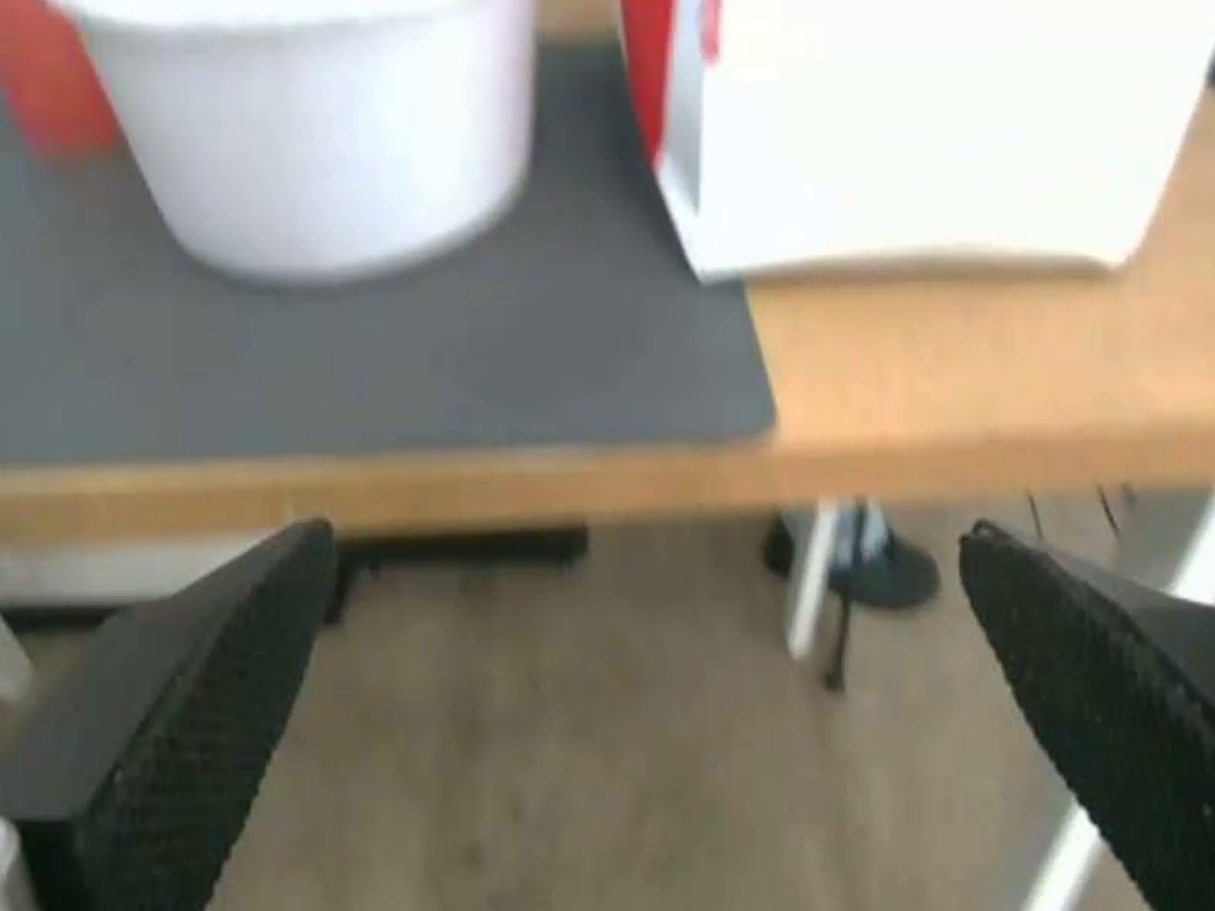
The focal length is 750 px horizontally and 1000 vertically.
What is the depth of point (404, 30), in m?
0.29
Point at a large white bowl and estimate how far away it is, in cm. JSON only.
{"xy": [302, 122], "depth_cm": 29.5}
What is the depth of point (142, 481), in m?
0.27
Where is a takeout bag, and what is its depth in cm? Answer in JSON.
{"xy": [923, 122], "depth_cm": 30.6}
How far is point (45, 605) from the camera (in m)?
1.31
